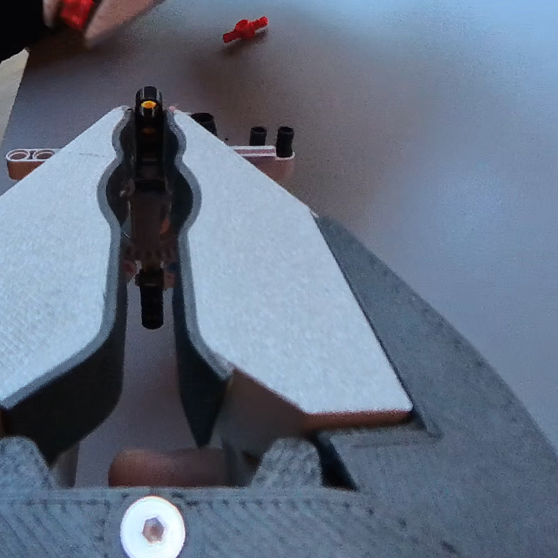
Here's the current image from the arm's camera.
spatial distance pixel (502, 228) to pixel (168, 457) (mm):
125
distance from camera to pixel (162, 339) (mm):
210
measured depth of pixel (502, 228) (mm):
181
